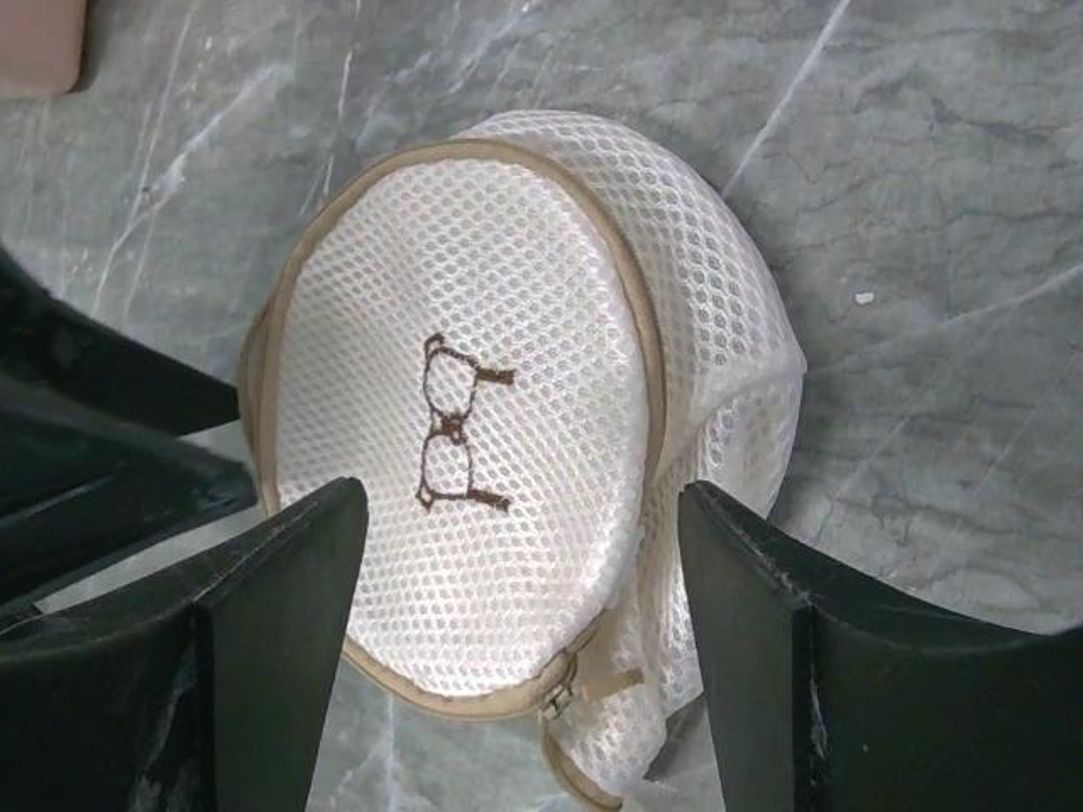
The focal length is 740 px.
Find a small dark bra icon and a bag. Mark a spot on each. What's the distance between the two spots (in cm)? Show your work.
Small dark bra icon: at (454, 373), depth: about 22.3 cm
Bag: at (523, 359), depth: about 20.5 cm
Offset across the image: about 2.2 cm
Depth offset = 22.3 - 20.5 = 1.8 cm
Straight-line distance = sqrt(offset across the image^2 + depth offset^2) = sqrt(2.2^2 + 1.8^2) = 2.8 cm
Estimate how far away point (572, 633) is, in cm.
18.9
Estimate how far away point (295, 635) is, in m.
0.108
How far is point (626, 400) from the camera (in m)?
0.185
